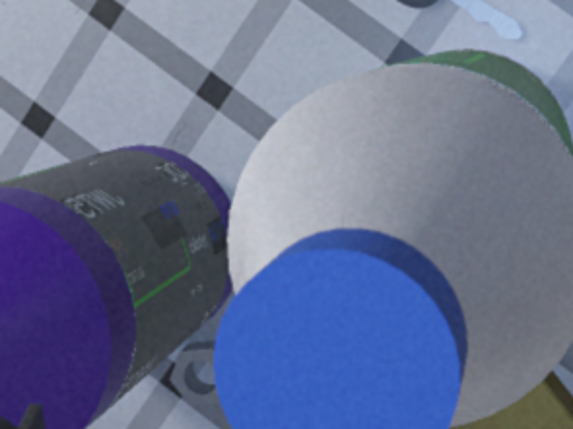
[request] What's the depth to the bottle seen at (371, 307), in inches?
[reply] 4.7 in
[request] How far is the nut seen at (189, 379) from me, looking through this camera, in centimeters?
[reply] 35.7 cm
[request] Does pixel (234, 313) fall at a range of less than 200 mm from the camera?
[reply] Yes
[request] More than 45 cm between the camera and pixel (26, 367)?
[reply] No
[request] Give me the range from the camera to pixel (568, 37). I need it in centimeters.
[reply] 31.1 cm
